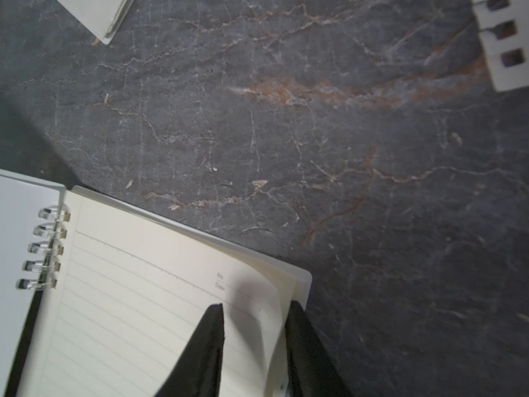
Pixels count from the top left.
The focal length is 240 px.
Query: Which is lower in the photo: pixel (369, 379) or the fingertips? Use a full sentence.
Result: In the photo, pixel (369, 379) appears lower than the fingertips.
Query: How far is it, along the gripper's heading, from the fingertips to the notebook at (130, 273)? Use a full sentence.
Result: Along the tool axis, the notebook at (130, 273) sits beyond the tool tip by 1.4 inches.
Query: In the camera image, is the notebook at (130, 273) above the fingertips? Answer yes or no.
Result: Yes.
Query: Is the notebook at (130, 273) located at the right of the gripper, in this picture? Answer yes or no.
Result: no
